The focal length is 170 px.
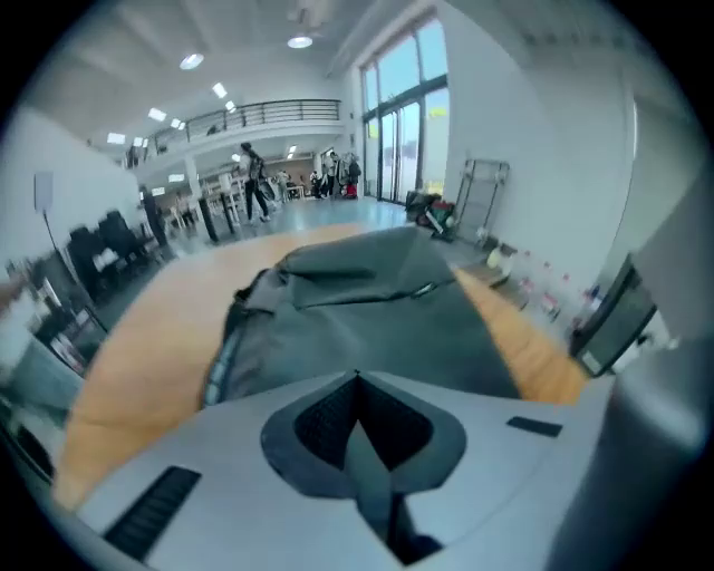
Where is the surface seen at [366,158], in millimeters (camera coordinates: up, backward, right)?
(4093, -4573, 325)

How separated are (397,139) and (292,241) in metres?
4.488

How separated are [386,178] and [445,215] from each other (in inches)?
106.83

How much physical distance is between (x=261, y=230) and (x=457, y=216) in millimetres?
3290

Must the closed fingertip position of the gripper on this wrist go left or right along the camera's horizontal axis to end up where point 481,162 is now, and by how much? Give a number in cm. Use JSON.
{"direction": "right", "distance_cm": 170.7}

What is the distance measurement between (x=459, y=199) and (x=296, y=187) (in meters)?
5.977

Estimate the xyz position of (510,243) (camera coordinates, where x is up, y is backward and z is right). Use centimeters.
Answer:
(56.9, -170.1, 201.8)

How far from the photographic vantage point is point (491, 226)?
1.854m

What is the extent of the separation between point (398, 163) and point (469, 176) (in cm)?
227.6

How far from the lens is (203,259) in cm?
55.3

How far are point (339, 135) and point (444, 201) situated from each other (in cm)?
527.7

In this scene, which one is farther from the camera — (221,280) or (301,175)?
(301,175)

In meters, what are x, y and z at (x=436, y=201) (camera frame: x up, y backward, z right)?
(1.380, -2.370, 1.292)

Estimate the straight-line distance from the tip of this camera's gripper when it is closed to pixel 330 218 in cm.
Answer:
338.7

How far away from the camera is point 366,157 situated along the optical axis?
4.558 meters

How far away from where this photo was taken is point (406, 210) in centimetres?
304.5

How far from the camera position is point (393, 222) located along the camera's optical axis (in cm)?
286.5

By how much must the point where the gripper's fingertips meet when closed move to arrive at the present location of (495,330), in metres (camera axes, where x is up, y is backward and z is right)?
(-0.033, -0.159, 0.267)

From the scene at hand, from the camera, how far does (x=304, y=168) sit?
18.032ft

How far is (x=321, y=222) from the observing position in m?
2.925

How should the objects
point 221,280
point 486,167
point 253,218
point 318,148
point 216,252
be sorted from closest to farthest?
1. point 221,280
2. point 216,252
3. point 486,167
4. point 253,218
5. point 318,148

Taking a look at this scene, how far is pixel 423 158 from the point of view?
2.883 m

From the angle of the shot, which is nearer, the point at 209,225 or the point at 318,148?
the point at 209,225

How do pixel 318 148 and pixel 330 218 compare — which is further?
pixel 318 148

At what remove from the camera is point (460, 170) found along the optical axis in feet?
6.618

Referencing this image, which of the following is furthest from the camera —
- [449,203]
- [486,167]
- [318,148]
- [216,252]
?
[318,148]
